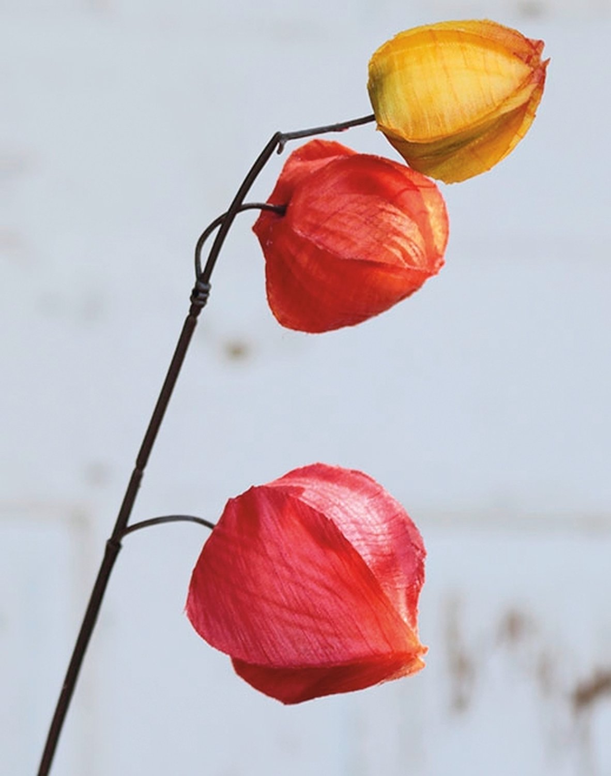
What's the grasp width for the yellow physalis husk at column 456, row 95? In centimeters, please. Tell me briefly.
roughly 3.5 centimeters
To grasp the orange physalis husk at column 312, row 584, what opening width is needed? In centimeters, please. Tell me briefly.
About 5.1 centimeters, judging by the image.
